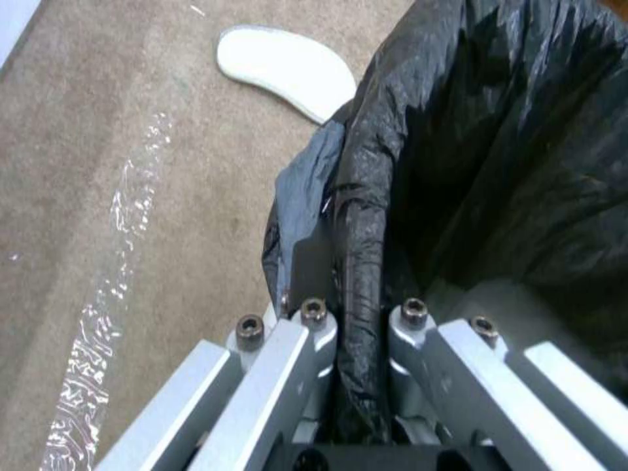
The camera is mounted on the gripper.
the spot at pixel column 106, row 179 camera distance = 452 mm
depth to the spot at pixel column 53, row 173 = 430 mm
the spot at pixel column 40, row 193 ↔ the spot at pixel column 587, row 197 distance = 568 mm
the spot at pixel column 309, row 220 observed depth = 134 mm
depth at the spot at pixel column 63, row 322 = 383 mm
